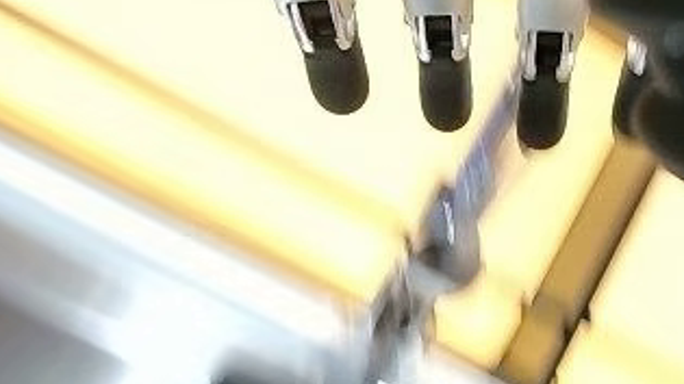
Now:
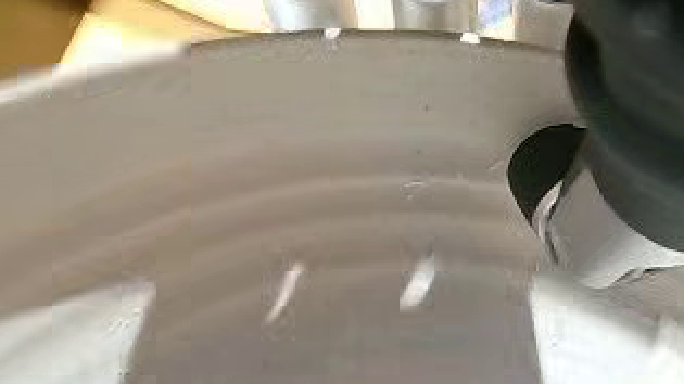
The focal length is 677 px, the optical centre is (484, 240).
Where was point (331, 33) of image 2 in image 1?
moved
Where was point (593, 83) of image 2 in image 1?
on the gripper
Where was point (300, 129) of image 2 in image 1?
out of view
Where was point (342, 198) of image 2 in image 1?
out of view
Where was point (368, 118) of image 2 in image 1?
out of view
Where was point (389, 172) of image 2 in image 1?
out of view
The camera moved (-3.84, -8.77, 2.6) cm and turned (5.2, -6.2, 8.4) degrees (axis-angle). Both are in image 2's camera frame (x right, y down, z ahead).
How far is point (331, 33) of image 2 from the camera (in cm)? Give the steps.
Same point in image 1: it moved, so can't triangulate
Depth ≈ 11.3 cm
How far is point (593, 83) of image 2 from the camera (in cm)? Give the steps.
Same point in image 1: it moves with the camera, so can't triangulate
Depth ≈ 7.3 cm
